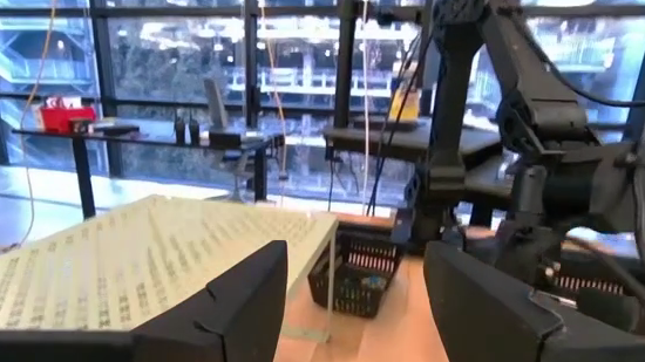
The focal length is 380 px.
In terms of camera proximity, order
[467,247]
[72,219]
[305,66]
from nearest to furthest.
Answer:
[467,247], [72,219], [305,66]

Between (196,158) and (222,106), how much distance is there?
87.6 centimetres

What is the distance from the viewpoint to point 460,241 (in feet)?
2.171

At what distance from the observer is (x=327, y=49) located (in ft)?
10.609

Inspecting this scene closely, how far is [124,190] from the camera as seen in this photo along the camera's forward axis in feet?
11.494

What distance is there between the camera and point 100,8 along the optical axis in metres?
3.481

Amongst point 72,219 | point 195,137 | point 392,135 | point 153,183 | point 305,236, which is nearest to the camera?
point 305,236

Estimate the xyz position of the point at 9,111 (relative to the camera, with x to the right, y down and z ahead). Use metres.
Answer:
(-3.231, -0.715, 3.885)

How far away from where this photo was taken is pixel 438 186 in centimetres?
61.6

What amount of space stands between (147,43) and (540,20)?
3.309 metres

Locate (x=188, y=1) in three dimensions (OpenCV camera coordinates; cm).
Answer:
(-116.6, -155.6, 331.4)

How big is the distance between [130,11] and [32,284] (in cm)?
387.8

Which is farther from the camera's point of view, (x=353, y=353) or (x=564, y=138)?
(x=353, y=353)

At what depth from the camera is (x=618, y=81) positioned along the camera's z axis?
2903mm

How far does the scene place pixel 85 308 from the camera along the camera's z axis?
22.9 centimetres

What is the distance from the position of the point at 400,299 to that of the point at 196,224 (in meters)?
0.309

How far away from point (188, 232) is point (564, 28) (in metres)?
3.449

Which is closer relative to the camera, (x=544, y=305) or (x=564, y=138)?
(x=544, y=305)

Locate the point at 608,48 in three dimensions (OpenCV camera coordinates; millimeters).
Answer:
(2152, -998, 2877)

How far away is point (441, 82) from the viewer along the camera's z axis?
59.7 centimetres

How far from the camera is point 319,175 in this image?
3.428 meters

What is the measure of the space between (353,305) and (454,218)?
0.298 meters

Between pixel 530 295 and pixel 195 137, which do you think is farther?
pixel 195 137
